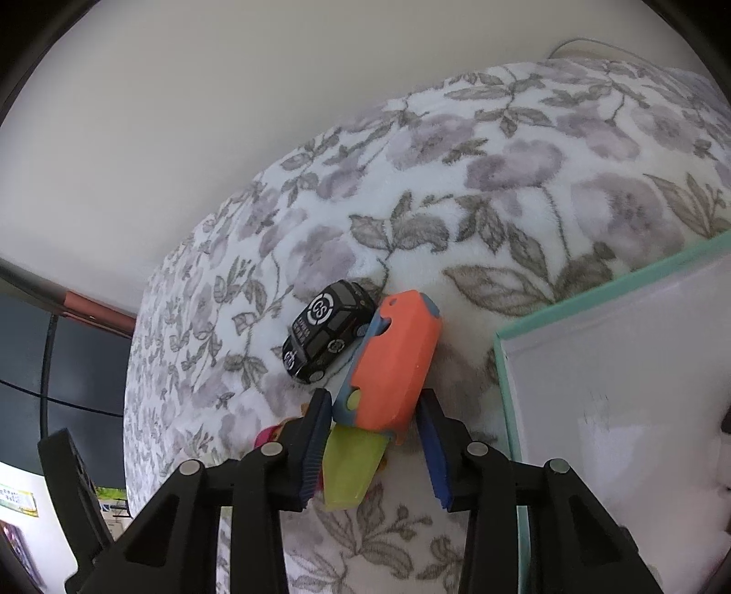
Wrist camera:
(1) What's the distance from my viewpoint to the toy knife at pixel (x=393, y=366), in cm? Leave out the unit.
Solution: 11.1
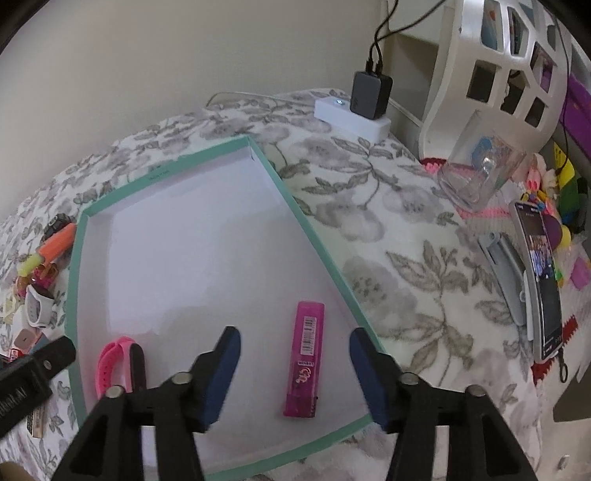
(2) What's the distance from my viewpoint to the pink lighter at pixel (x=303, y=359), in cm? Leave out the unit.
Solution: 13.9
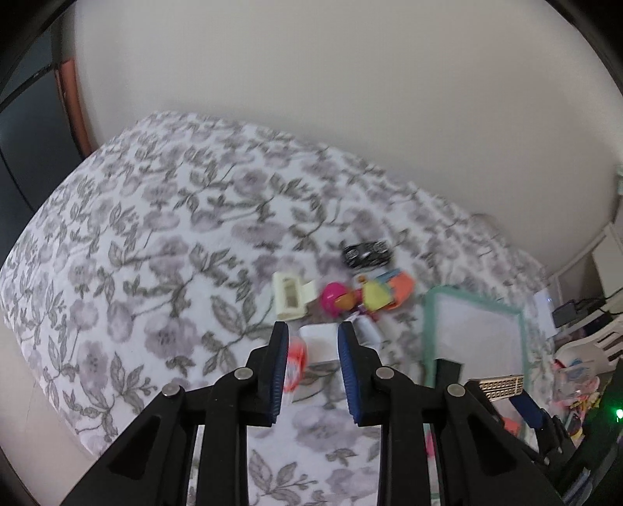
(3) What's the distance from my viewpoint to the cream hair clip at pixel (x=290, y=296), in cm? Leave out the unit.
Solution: 26.8
